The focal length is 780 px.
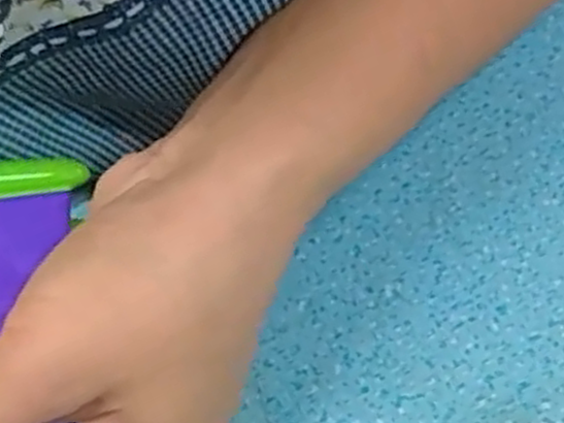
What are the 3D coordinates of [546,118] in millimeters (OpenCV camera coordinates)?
(100, -35, 285)

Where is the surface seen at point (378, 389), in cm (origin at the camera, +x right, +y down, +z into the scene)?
(3.3, 6.0, 25.6)

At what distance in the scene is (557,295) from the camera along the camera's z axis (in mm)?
258

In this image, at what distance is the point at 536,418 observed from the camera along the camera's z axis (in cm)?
24.3

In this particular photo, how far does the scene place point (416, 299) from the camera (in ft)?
0.874

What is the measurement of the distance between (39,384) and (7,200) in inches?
2.67

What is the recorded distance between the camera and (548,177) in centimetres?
27.6

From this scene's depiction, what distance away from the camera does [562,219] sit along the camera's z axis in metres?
0.269

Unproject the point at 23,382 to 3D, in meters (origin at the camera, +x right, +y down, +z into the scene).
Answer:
(-0.057, 0.039, 0.181)

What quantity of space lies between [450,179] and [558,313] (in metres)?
0.063

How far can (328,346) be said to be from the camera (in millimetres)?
265

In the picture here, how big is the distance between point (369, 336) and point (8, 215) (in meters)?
0.119

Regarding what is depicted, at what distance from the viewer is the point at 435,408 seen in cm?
25.0

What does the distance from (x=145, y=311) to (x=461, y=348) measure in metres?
0.121

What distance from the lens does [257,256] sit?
18.9cm

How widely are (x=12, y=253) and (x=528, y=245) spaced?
166 millimetres

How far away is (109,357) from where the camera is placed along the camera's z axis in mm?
182
